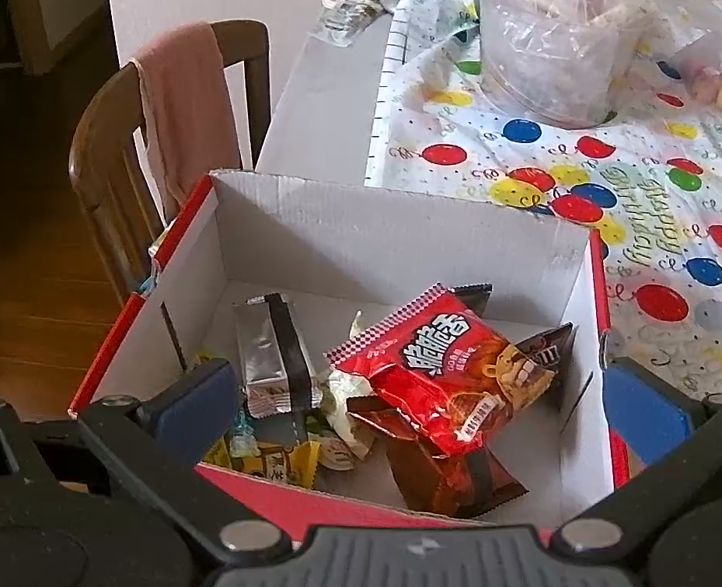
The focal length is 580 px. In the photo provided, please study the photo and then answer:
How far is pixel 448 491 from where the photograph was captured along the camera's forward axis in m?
0.31

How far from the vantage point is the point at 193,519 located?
68mm

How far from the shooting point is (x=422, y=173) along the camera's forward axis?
0.58 m

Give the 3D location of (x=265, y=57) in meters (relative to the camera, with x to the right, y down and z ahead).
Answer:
(-0.160, -0.373, 0.876)

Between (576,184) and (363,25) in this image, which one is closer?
(576,184)

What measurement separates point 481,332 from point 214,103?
2.037ft

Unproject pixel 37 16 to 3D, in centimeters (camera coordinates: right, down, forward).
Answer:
(-150.6, -118.1, 212.1)

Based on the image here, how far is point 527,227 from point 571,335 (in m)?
0.08

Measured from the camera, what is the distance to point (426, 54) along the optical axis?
0.72 meters

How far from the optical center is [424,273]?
0.43 meters

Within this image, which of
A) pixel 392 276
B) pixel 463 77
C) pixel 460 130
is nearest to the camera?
pixel 392 276

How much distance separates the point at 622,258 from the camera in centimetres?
49.9

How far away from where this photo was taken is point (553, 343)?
380 millimetres

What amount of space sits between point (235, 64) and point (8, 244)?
3.599 feet

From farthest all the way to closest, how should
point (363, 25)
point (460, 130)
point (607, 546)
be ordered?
point (363, 25), point (460, 130), point (607, 546)

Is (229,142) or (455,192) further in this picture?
(229,142)

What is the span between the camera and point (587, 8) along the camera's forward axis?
57.1 centimetres

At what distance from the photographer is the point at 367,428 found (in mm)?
364

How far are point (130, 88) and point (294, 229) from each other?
1.367 ft

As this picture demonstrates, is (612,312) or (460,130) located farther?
(460,130)

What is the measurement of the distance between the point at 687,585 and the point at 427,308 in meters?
0.32

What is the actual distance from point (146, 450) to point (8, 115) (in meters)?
2.56

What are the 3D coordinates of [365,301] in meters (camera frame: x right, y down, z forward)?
(0.004, 0.006, 0.459)
